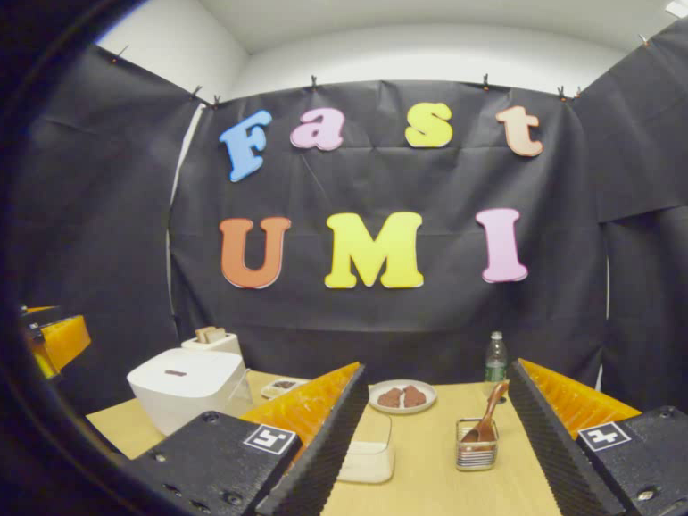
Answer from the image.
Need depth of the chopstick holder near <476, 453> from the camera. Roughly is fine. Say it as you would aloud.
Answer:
Thirty-five centimetres
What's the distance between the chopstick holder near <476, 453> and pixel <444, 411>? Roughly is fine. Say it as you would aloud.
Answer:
Thirty centimetres
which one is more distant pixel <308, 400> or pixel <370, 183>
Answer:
Pixel <370, 183>
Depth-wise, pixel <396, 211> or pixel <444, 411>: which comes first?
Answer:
Pixel <444, 411>
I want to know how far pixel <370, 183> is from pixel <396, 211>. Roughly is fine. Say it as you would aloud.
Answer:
Seventeen centimetres
